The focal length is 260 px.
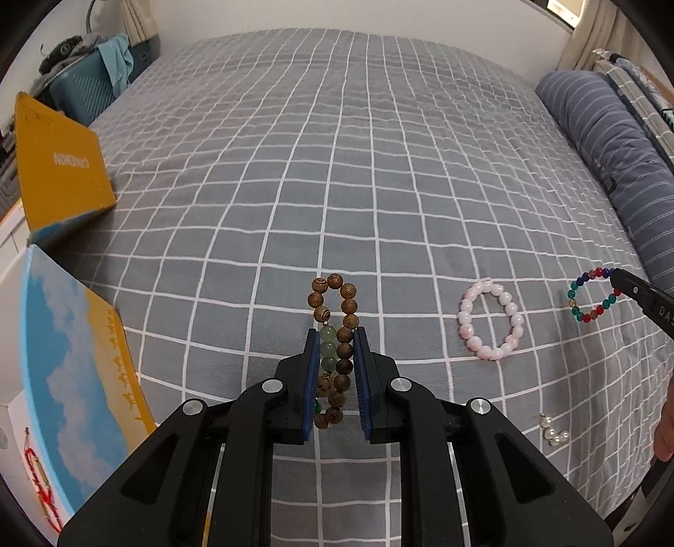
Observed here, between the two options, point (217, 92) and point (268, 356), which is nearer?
point (268, 356)

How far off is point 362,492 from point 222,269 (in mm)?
205

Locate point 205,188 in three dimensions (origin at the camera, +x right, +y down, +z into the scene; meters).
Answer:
(-0.149, -0.102, 0.259)

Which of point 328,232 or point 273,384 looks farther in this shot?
point 328,232

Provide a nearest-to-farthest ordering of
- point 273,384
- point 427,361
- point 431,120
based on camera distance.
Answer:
point 273,384, point 427,361, point 431,120

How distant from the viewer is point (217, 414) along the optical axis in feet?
0.216

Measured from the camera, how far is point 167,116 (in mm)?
373

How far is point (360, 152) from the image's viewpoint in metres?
0.304

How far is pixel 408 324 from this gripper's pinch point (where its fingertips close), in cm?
8.3

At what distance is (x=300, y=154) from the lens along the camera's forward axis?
29.3 centimetres

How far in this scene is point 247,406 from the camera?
64 mm

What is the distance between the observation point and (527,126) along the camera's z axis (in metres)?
0.452

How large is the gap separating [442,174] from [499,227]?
99 millimetres

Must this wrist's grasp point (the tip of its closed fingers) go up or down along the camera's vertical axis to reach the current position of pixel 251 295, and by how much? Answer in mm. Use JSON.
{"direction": "up", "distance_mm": 20}

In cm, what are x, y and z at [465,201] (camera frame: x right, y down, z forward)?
(15.5, -8.9, 27.1)

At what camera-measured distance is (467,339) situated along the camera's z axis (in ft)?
0.596

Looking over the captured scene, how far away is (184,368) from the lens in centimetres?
16.2

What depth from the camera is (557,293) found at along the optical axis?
0.698 ft

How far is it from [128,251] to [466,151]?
475mm

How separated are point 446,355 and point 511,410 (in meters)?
0.081

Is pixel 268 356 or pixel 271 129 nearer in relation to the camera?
pixel 268 356

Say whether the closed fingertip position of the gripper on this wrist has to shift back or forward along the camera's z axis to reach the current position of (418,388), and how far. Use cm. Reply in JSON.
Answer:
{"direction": "back", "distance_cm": 5.8}

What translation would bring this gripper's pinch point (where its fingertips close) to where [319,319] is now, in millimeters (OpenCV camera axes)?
(-7, -14, -8)

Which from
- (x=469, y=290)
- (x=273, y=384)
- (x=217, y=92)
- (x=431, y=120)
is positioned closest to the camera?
(x=273, y=384)

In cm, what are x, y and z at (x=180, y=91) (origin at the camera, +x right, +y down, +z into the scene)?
(-39.5, -47.3, 44.3)

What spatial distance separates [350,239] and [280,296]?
8.1 centimetres

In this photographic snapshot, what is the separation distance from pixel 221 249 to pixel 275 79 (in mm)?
476
